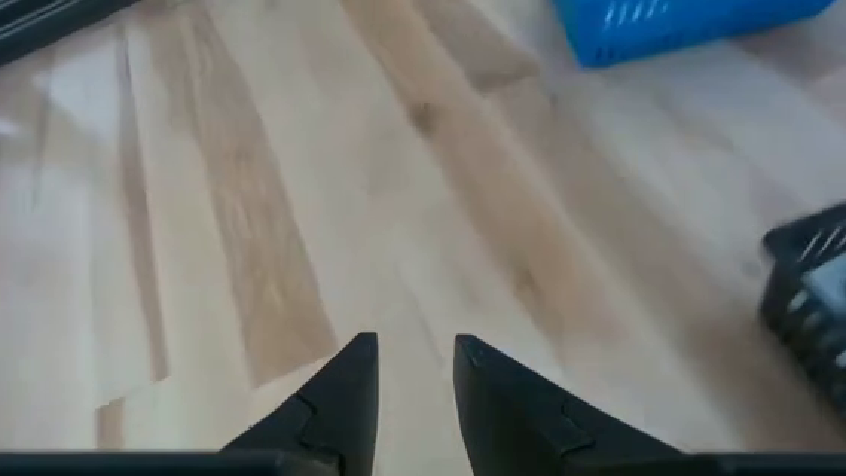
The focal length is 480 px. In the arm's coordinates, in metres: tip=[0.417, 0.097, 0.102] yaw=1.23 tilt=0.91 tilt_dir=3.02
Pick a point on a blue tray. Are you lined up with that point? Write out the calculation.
Blue tray: pixel (619, 30)
Where the gripper would land, going straight down: (467, 442)
Gap right in the picture ≈ 0.100 m
Gap up in the picture ≈ 0.201 m
Picture right, in the arm's axes = (cos(yaw), sin(yaw)) = (cos(1.23), sin(1.23)) = (0.334, 0.942)
Picture up, in the arm's axes = (-sin(yaw), cos(yaw)) = (-0.942, 0.334)
Move = gap right × picture right + gap up × picture up = 0.100 × (0.334, 0.942) + 0.201 × (-0.942, 0.334) = (-0.156, 0.161) m
New position = tip + move = (0.417, 0.097) + (-0.156, 0.161) = (0.261, 0.258) m
Distance to move = √((-0.156)² + 0.161²) = 0.224 m
Lined up (within 0.02 m)? 0.224 ≥ 0.02, so no
